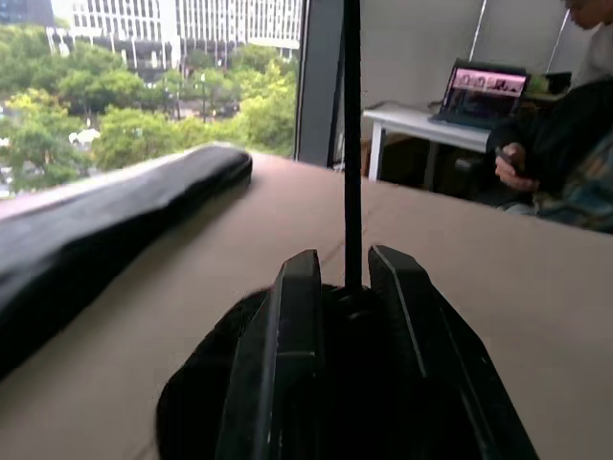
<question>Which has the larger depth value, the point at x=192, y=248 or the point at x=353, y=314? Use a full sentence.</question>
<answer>Of the two, the point at x=192, y=248 and the point at x=353, y=314, the farther is the point at x=192, y=248.</answer>
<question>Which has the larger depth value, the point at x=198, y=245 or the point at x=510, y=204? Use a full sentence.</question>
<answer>Of the two, the point at x=198, y=245 and the point at x=510, y=204, the farther is the point at x=510, y=204.</answer>
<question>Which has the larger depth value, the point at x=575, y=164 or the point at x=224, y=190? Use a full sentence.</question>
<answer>Of the two, the point at x=575, y=164 and the point at x=224, y=190, the farther is the point at x=575, y=164.</answer>
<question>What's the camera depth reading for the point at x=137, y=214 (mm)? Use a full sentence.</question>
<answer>The distance from the camera to the point at x=137, y=214 comes out to 382mm.</answer>
